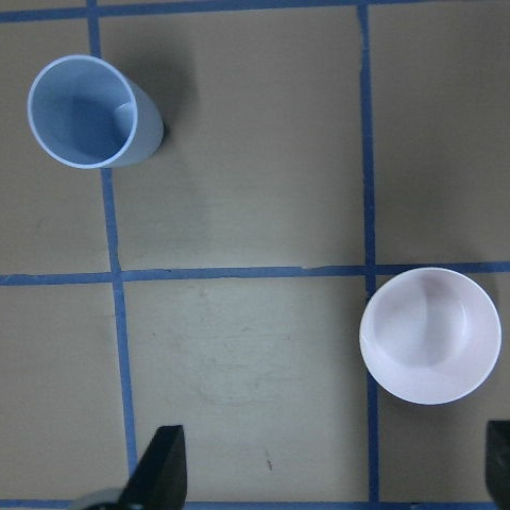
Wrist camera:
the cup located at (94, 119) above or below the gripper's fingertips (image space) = above
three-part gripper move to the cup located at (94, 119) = left by 17 cm, up by 14 cm, forward by 24 cm
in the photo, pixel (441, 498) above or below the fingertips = below
